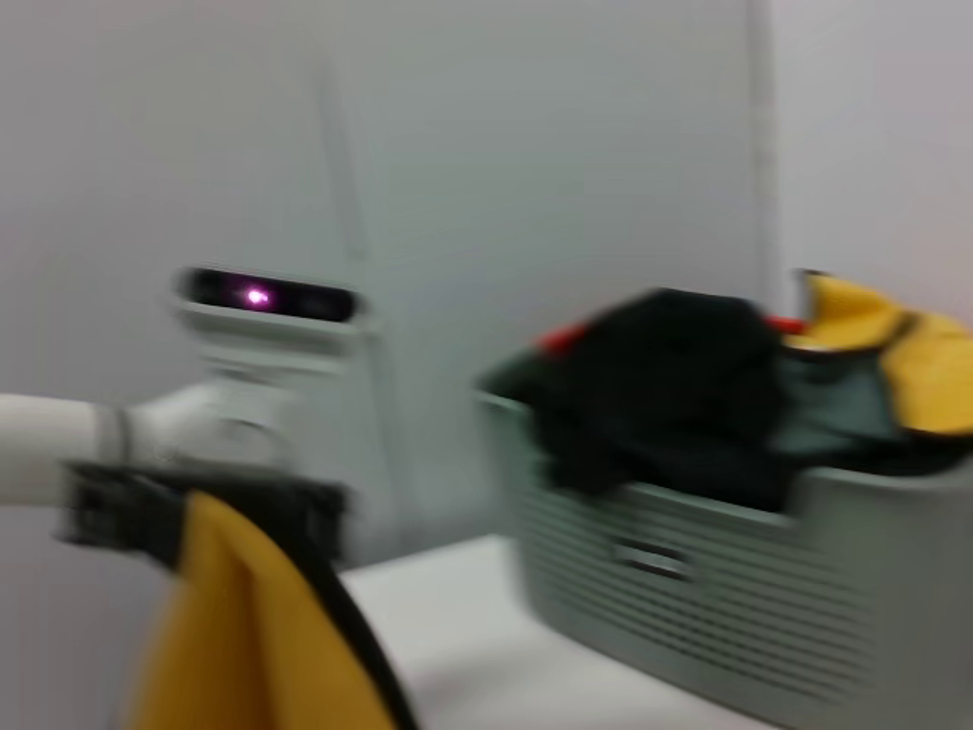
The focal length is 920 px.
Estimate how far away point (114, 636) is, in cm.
84.9
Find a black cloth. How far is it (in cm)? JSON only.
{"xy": [666, 399], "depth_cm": 67.9}
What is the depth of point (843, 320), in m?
0.748
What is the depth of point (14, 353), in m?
0.754
